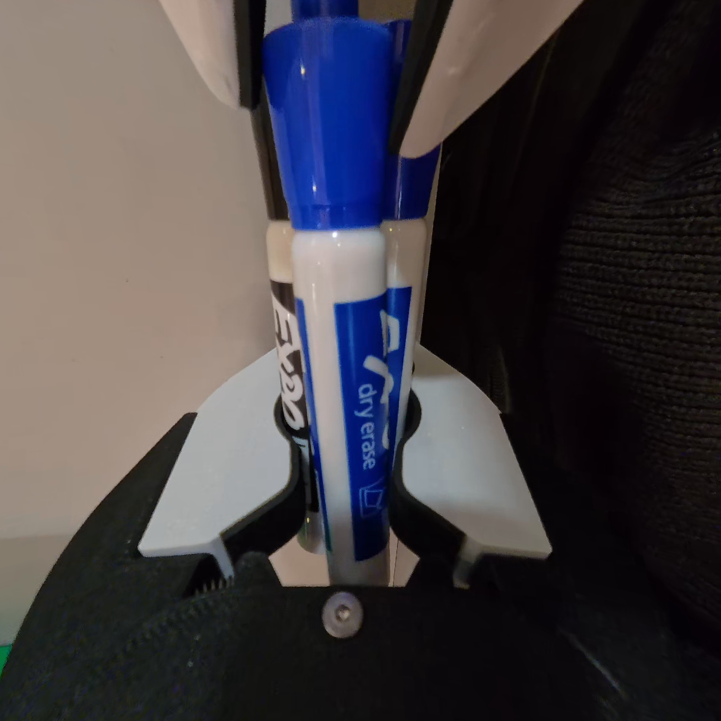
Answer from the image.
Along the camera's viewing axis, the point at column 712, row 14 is 12.9 cm out.
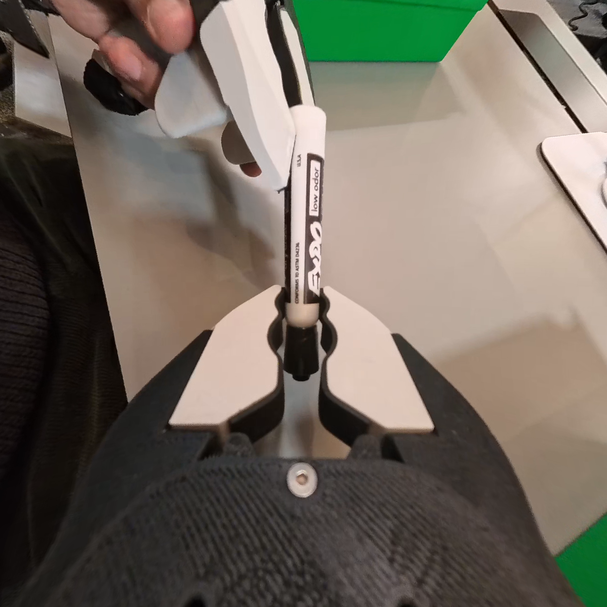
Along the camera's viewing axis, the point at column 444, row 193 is 25.2 cm out.
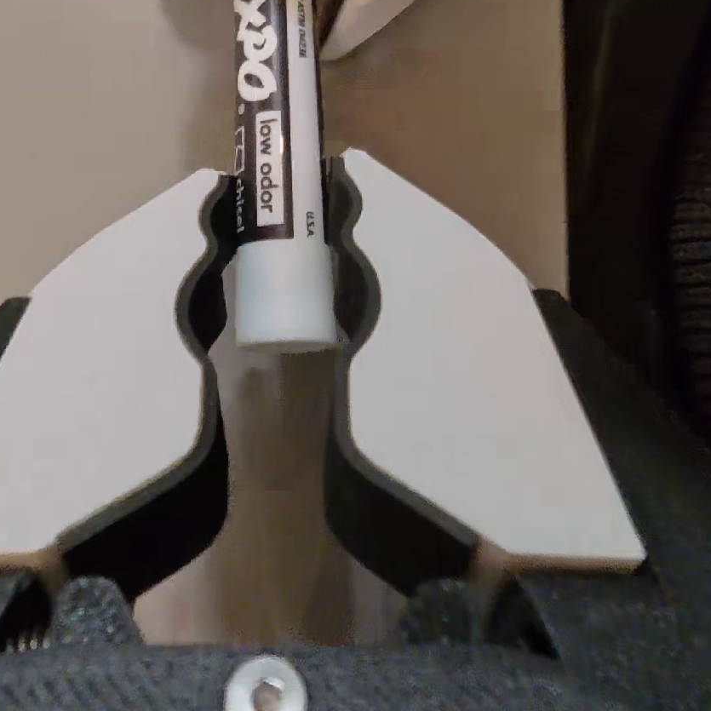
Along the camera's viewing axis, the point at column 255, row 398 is 17.0 cm out.
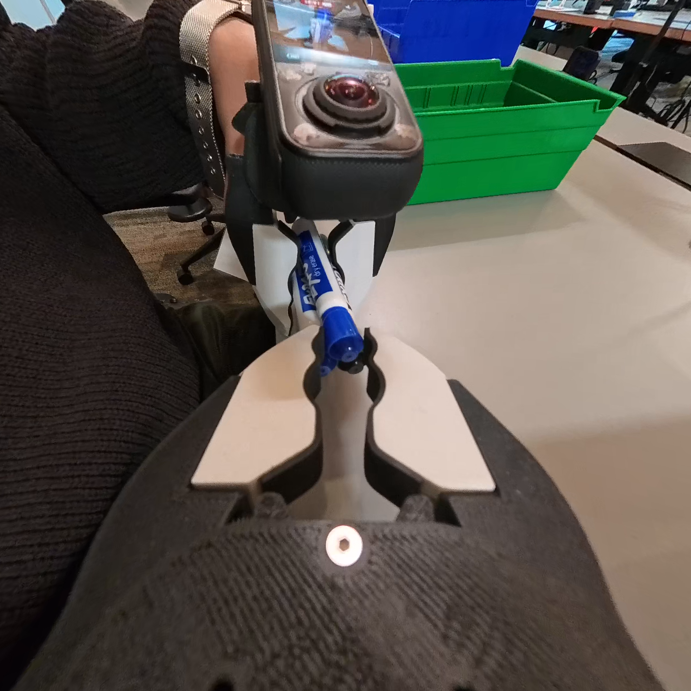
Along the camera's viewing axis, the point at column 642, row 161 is 47.0 cm out.
